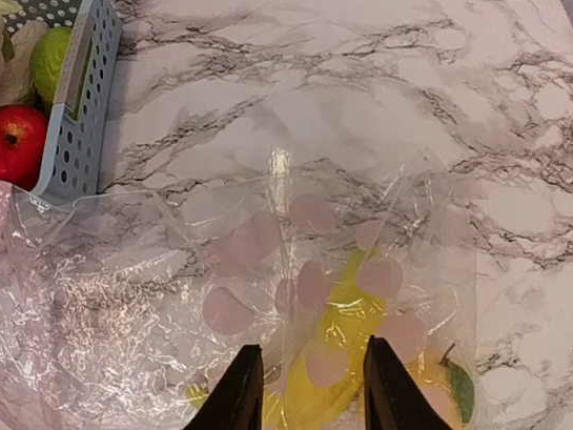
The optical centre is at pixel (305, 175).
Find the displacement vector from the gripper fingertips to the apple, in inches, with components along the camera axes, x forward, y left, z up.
(4.5, 8.8, 3.0)
